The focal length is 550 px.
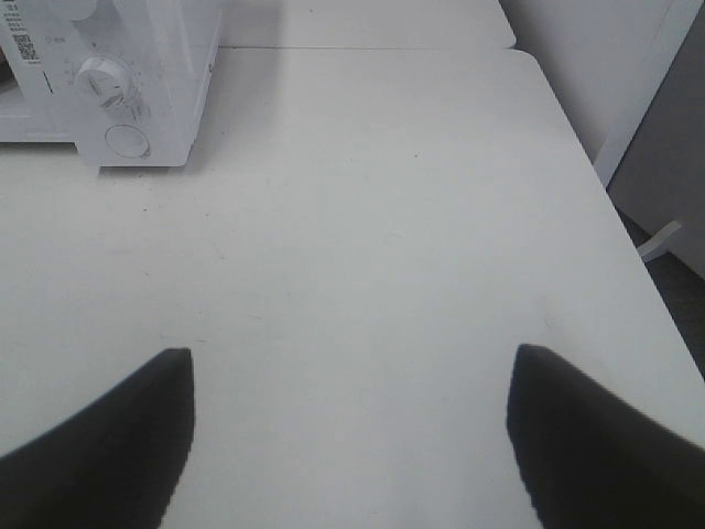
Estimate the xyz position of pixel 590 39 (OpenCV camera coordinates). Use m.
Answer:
(0.265, -0.226, 0.616)

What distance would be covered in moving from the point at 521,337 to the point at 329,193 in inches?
8.54

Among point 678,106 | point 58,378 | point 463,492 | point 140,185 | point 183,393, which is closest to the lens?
point 183,393

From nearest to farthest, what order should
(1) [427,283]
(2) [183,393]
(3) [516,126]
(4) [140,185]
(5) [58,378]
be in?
(2) [183,393] < (5) [58,378] < (1) [427,283] < (4) [140,185] < (3) [516,126]

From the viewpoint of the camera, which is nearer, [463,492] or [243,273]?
[463,492]

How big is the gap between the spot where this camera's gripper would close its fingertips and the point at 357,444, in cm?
25.6

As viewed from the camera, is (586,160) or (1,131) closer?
(1,131)

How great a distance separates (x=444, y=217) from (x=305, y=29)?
0.38 metres

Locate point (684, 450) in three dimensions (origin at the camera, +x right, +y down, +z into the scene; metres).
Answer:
(0.047, 0.029, 0.078)

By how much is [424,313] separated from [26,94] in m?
0.37

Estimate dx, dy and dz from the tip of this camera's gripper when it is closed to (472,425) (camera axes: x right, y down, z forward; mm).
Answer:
(79, 90, 247)

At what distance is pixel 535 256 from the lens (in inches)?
18.64

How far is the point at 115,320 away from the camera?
0.42 metres

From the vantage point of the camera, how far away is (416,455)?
0.35 m

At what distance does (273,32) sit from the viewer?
0.73m

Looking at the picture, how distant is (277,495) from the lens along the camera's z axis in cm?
33.5

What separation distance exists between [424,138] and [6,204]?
0.40m

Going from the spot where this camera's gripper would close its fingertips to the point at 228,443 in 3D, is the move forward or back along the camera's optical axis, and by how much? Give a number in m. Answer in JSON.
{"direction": "forward", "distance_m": 0.236}

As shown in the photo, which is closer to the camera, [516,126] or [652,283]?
[652,283]

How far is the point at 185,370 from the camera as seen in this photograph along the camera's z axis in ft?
0.37

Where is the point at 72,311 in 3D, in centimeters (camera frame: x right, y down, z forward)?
(-21.3, 5.2, 42.2)

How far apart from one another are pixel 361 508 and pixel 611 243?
315mm

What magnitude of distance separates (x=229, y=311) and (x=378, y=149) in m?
0.24

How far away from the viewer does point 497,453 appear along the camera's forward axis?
0.35 m

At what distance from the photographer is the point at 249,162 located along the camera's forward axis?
547mm

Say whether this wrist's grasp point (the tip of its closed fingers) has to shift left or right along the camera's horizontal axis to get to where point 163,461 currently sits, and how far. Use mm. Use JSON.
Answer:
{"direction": "left", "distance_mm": 35}

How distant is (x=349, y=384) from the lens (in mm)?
385
